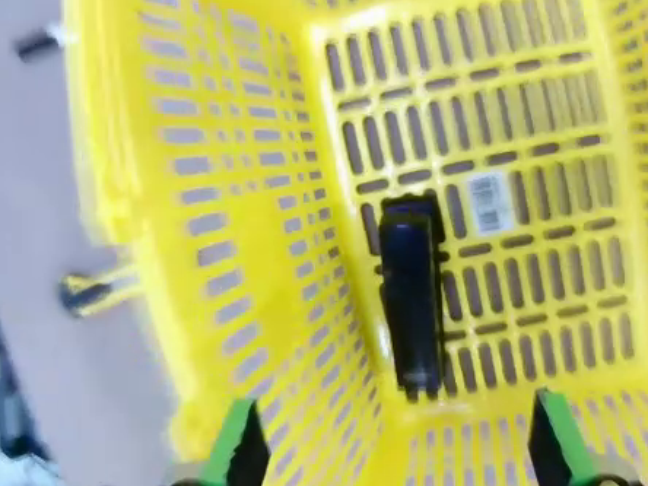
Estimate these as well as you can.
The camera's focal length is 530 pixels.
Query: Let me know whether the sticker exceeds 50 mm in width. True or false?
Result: false
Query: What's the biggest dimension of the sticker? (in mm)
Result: about 33 mm
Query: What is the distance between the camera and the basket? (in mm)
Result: about 270 mm
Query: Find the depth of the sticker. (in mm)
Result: about 287 mm
